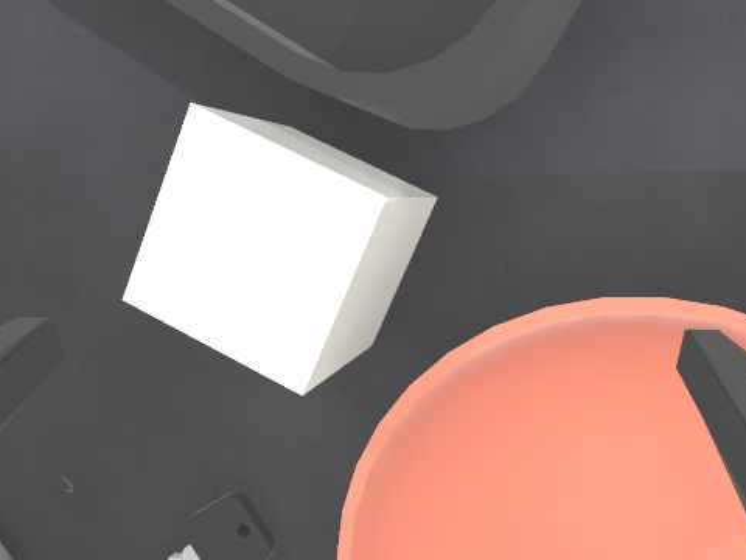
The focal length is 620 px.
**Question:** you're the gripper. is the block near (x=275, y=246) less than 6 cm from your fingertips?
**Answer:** yes

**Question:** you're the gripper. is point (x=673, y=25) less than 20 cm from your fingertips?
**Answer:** yes

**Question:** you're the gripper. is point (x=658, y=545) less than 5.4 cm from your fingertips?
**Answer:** no

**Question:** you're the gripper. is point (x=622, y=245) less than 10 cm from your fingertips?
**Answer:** yes

